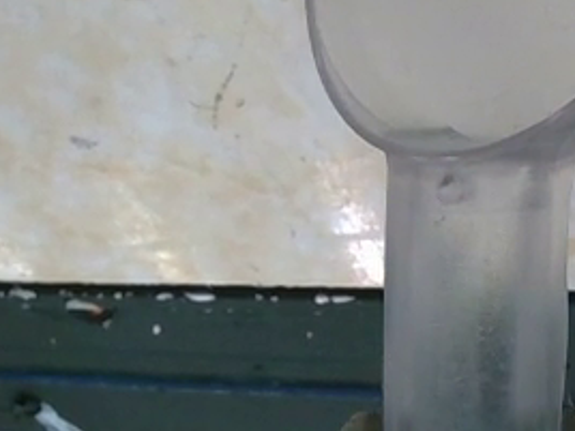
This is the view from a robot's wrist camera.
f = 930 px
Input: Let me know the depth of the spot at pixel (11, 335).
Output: roughly 0.500 metres
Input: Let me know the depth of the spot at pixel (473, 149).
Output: roughly 0.127 metres
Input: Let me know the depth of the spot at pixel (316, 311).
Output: roughly 0.407 metres
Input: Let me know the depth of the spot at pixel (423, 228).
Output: roughly 0.131 metres
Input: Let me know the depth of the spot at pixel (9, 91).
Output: roughly 0.380 metres
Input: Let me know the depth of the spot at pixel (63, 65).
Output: roughly 0.361 metres
